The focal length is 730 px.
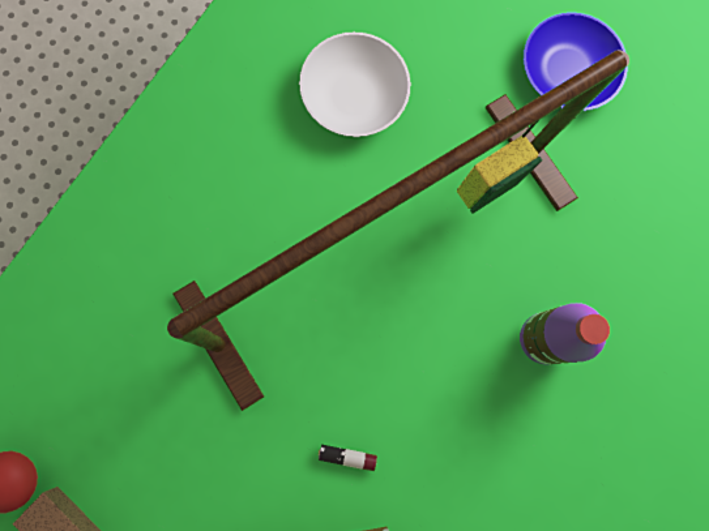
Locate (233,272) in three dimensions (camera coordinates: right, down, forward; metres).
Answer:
(-0.146, 0.007, 0.873)

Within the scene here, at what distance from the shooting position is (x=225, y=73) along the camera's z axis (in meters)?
0.913

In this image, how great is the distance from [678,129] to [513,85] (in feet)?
0.715

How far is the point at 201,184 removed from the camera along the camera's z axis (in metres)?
0.888

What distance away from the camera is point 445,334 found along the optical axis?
2.877 feet

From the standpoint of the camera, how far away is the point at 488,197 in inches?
29.82

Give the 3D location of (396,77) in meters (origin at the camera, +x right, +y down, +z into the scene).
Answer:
(0.052, -0.235, 0.903)

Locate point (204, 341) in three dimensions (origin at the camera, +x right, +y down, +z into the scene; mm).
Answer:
(-142, 71, 689)

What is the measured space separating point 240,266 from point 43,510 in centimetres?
33.8

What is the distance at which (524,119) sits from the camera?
0.628 m

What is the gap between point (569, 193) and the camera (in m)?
0.902

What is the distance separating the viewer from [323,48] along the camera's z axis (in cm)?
89.2

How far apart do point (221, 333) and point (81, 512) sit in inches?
9.80

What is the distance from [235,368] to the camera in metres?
0.843

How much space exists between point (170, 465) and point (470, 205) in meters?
0.450

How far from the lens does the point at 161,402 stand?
84.4 centimetres
